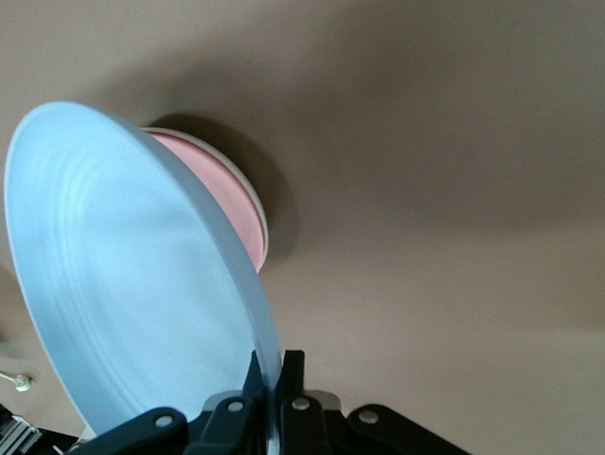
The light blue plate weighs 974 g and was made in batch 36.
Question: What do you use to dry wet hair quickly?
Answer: A hair dryer

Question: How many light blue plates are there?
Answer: There is one light blue plate.

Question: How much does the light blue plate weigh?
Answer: 974 g

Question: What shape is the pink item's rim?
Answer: Round and curved

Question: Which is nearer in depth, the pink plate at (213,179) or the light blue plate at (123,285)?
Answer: The light blue plate.

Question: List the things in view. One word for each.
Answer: Plates, gripper, surface

